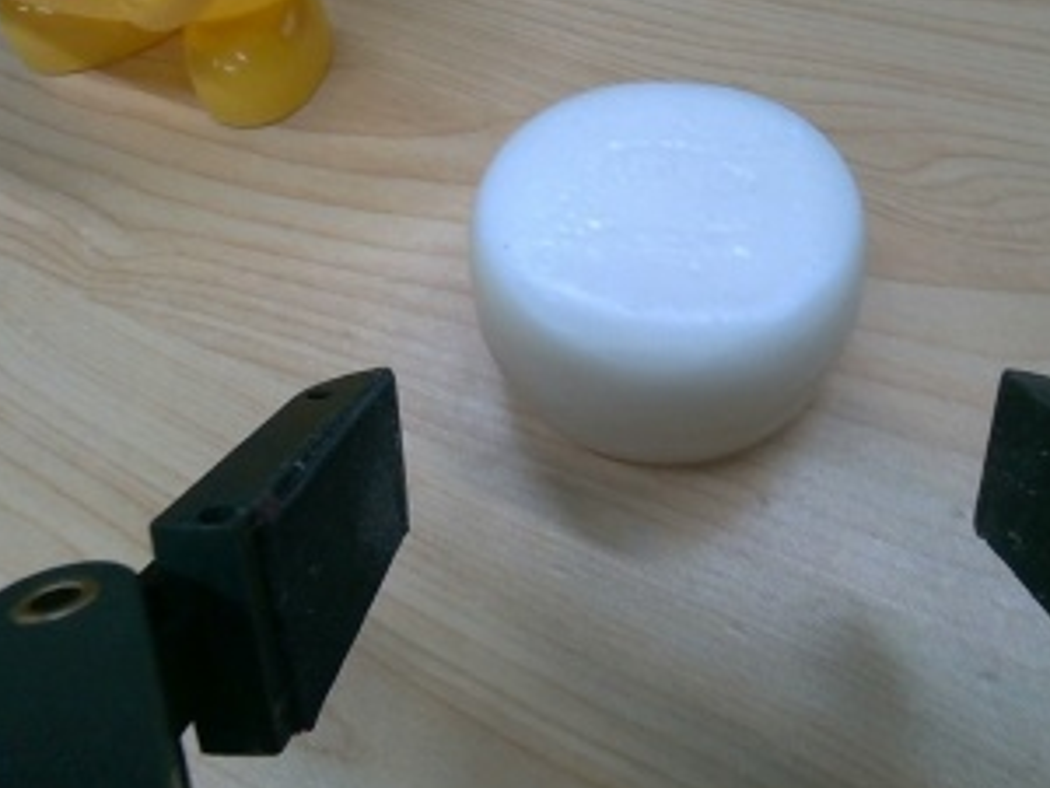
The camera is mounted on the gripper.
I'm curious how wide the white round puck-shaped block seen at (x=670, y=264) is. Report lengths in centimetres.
6.0 cm
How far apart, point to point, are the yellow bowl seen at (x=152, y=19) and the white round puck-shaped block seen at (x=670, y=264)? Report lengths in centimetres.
12.6 cm
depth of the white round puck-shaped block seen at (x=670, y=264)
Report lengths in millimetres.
113 mm
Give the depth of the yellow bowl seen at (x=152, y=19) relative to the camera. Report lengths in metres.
0.155 m
